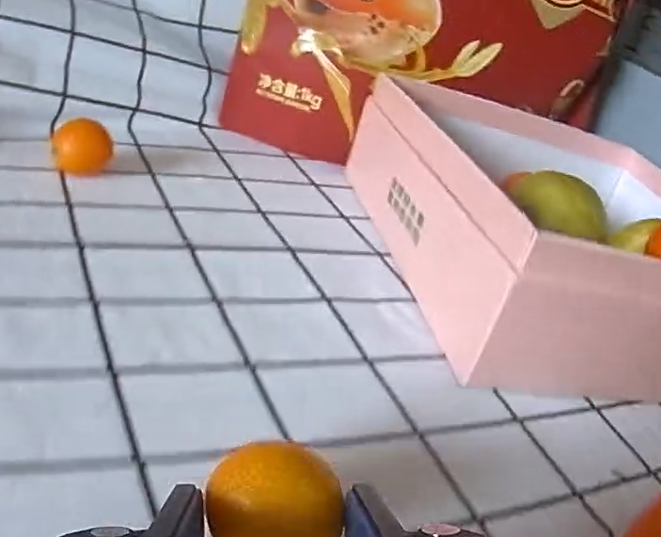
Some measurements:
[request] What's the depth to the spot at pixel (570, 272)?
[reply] 0.241 m
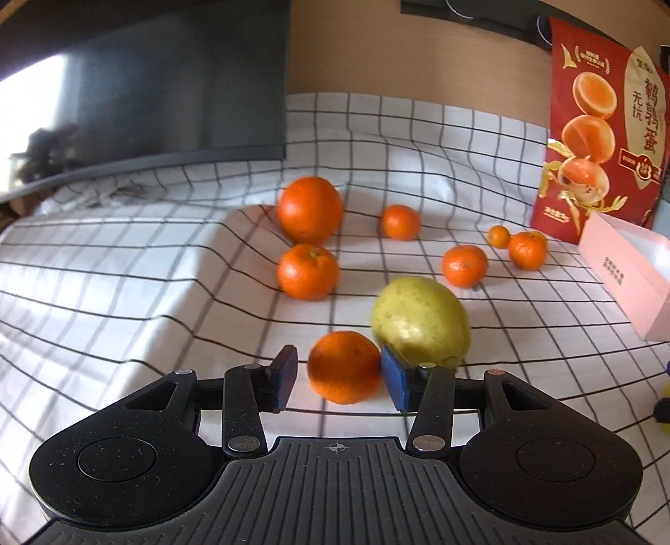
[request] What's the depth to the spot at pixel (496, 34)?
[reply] 0.316 m
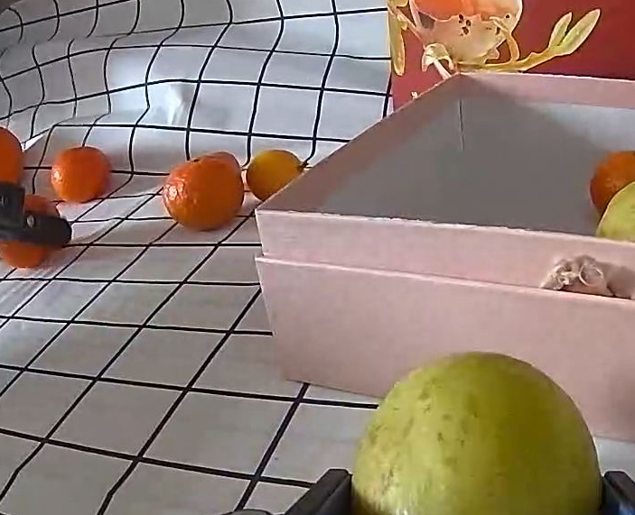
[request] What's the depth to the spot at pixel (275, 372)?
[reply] 0.251 m
